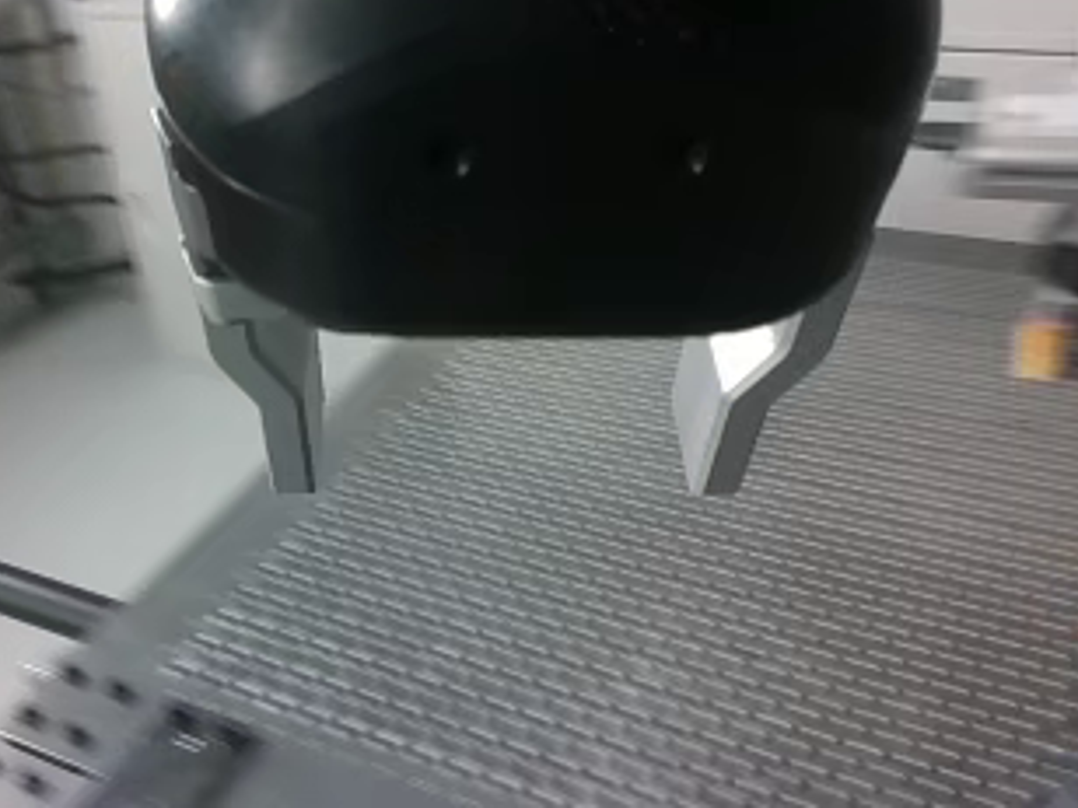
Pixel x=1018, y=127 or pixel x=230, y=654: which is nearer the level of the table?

Pixel x=230, y=654

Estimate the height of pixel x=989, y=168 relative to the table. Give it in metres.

Approx. 0.247 meters

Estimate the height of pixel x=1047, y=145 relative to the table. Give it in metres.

Approx. 0.257 meters

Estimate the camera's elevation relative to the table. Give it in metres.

Approx. 0.398 meters

